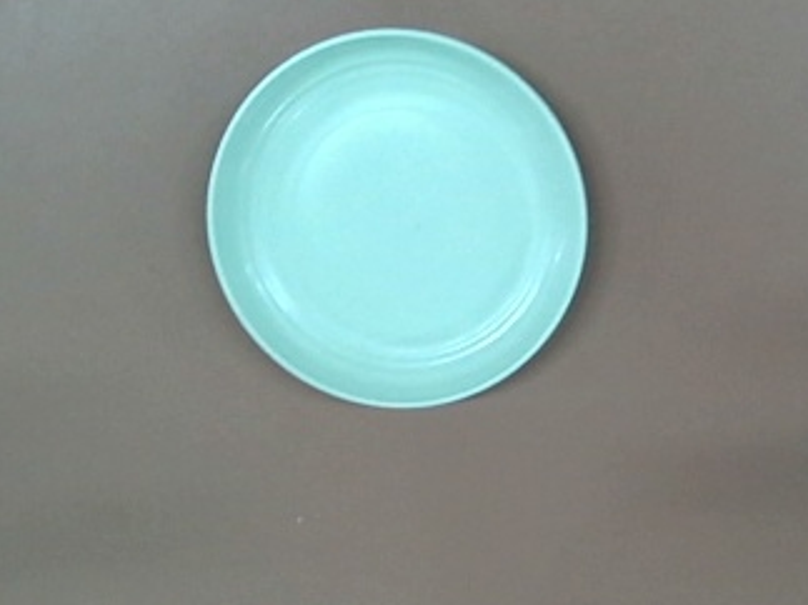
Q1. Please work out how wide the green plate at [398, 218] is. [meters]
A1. about 0.200 meters

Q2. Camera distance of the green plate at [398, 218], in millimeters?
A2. about 525 millimeters

